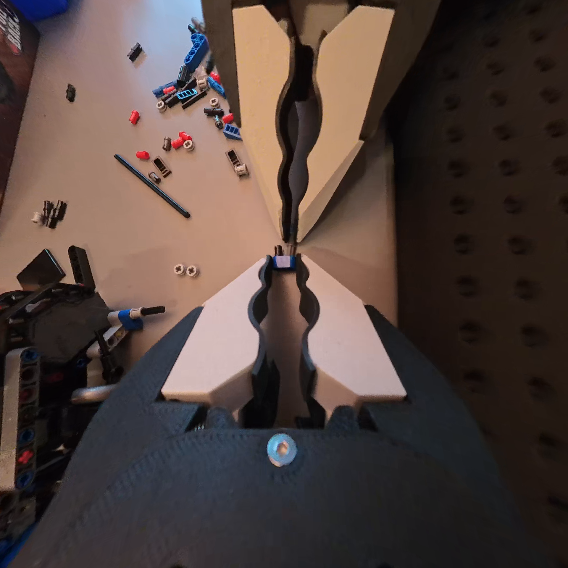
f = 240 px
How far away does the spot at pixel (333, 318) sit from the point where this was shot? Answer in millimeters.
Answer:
89 millimeters
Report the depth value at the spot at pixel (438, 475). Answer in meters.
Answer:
0.046 meters
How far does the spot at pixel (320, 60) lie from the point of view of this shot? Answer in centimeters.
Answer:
9.7 centimeters
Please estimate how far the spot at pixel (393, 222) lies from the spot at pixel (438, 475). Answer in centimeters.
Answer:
13.4 centimeters
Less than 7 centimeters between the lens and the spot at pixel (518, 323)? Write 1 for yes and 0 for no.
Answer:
0
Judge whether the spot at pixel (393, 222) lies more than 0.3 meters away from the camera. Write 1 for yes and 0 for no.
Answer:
0
